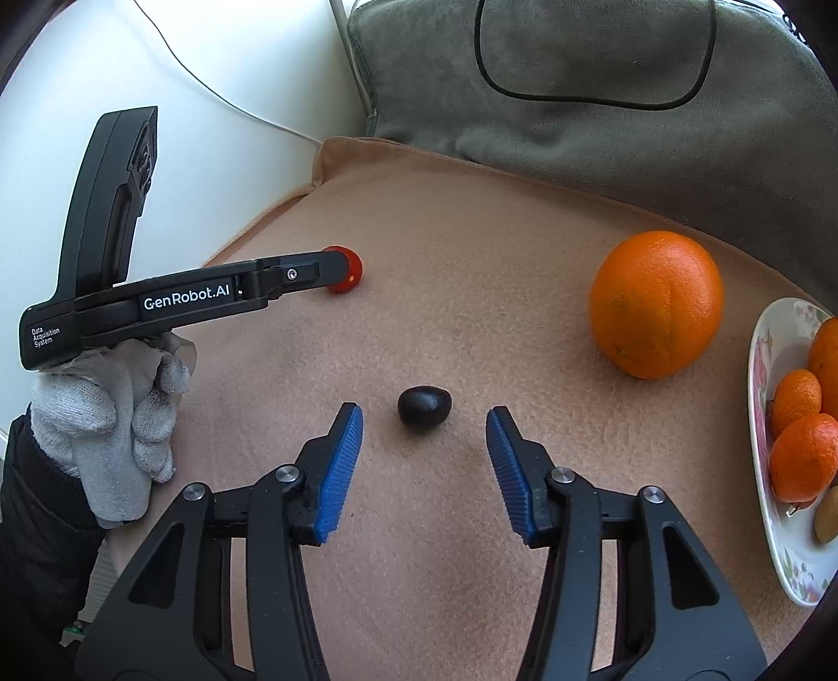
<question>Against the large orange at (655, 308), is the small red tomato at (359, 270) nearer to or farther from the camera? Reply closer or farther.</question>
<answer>farther</answer>
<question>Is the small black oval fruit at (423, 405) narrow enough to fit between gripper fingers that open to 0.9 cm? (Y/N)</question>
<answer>N</answer>
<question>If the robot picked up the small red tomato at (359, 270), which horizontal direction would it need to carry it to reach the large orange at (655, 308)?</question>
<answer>right</answer>
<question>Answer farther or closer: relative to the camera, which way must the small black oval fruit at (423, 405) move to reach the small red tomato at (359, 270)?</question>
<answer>farther</answer>
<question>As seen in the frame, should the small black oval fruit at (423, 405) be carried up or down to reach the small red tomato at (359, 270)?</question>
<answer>up</answer>
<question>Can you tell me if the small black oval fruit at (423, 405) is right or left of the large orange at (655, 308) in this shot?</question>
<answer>left</answer>
